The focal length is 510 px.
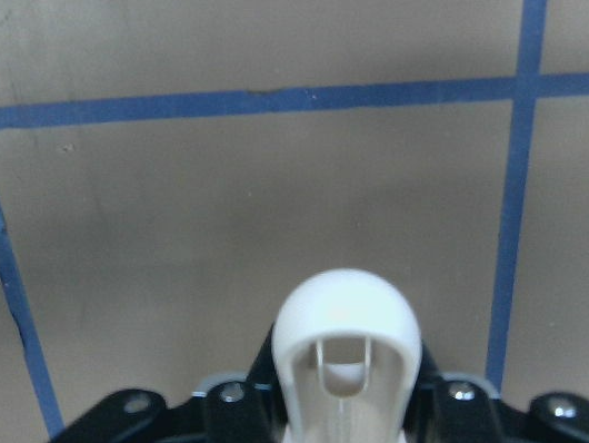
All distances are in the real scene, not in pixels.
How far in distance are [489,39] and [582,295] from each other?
0.130 m

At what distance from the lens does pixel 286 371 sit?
126 mm

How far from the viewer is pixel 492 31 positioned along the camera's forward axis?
20.6 centimetres

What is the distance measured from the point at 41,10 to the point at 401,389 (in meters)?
0.191

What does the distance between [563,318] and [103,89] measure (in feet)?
0.774

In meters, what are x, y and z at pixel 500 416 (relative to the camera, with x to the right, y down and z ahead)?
(0.042, 0.040, 0.104)

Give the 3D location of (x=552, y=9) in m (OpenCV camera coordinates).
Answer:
(0.103, -0.084, 0.203)

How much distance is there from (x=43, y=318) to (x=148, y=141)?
0.337 feet

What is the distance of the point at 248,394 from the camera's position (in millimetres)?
104

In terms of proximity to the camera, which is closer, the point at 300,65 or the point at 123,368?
the point at 300,65

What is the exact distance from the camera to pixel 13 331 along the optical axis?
0.249 metres

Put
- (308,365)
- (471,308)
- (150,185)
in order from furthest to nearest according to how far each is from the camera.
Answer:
(471,308) → (150,185) → (308,365)

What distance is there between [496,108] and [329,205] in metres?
0.081

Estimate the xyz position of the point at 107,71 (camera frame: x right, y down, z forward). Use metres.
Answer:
(-0.076, -0.061, 0.210)

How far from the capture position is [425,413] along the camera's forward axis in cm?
11.7

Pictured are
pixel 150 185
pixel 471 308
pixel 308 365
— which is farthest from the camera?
pixel 471 308

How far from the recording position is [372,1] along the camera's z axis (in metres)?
0.202

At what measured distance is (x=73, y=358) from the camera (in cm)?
25.4

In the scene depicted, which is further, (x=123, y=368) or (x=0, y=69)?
(x=123, y=368)

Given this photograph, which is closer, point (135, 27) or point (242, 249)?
point (135, 27)

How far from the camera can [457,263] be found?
0.239 m

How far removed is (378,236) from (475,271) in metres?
0.050

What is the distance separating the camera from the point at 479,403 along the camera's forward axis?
99 millimetres
